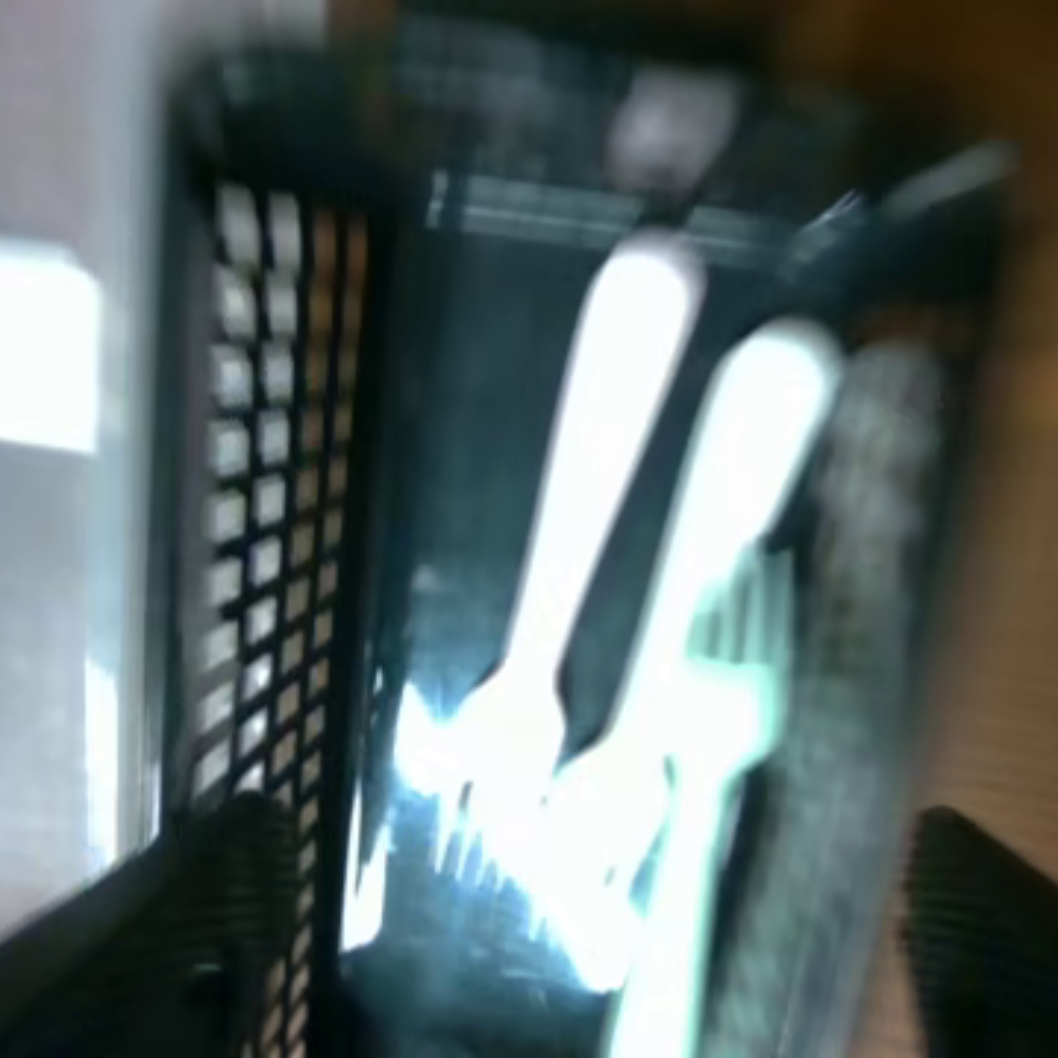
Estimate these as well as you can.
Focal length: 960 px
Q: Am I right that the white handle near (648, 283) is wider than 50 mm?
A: no
